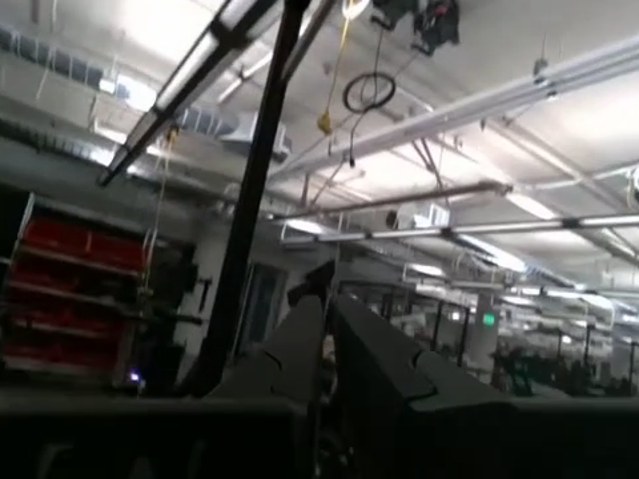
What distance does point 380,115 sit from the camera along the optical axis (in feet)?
10.72

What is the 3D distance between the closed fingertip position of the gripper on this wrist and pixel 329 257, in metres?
4.60

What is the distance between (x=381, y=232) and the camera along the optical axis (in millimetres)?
4723

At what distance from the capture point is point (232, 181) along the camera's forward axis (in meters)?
4.60

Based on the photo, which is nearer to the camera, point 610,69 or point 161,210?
point 610,69

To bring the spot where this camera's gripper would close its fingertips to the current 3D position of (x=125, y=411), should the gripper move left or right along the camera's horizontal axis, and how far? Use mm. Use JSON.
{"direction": "left", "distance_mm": 18}

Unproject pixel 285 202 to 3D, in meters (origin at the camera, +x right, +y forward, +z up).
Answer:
(-0.381, 4.747, 0.403)

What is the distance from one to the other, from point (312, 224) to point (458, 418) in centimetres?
475.3

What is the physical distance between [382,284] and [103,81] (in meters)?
3.25

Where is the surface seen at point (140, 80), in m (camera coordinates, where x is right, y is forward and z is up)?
(-1.449, 3.388, 1.287)

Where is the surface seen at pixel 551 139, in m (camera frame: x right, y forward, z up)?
(1.604, 3.092, 0.697)

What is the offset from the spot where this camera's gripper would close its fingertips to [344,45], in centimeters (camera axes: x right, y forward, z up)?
(14.7, 260.9, 123.3)

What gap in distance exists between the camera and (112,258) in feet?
12.91

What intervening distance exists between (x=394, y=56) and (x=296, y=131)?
121.6cm

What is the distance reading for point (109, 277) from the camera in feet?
12.63

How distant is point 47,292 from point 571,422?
424.6cm

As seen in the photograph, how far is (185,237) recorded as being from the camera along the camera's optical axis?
4.34 m

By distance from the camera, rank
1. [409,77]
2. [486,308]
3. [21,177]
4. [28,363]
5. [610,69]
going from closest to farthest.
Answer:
[610,69] < [409,77] < [28,363] < [21,177] < [486,308]

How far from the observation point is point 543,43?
240.4 cm

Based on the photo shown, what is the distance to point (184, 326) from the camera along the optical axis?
376.7cm

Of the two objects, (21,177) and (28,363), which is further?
(21,177)

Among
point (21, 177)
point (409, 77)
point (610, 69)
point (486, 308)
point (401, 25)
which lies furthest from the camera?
point (486, 308)

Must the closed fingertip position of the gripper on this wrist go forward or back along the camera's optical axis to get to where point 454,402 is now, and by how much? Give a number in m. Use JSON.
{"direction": "back", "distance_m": 0.052}

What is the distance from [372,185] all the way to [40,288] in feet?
10.44

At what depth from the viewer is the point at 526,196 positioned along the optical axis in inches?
148.39
